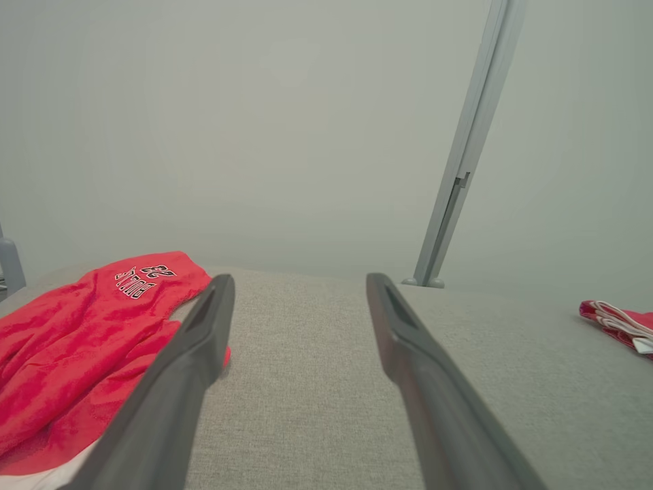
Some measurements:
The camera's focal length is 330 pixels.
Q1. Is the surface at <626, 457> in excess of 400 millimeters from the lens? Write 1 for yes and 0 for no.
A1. 0

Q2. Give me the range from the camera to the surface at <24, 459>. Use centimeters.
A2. Roughly 16.9 centimeters

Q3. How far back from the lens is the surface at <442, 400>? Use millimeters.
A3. Roughly 63 millimeters

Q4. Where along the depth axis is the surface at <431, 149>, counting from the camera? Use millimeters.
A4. Roughly 692 millimeters

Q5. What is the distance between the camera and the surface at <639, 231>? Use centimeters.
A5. Roughly 80.2 centimeters

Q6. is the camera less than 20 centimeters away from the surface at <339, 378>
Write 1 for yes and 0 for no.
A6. 0

